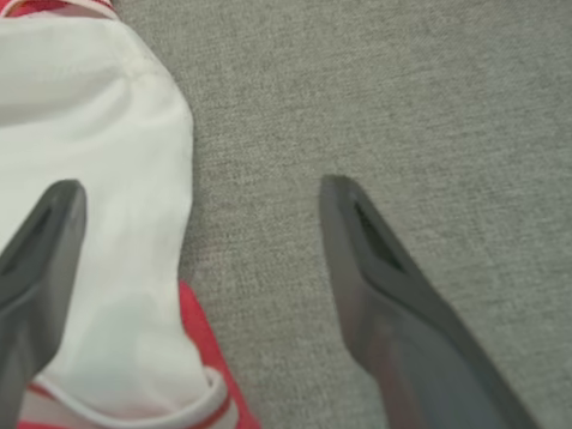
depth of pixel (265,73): 17.7 centimeters.
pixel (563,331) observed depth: 13.6 centimeters.
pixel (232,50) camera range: 18.4 centimeters.
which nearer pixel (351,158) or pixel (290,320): Pixel (290,320).
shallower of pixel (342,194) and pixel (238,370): Pixel (342,194).
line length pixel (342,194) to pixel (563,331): 6.4 centimeters.
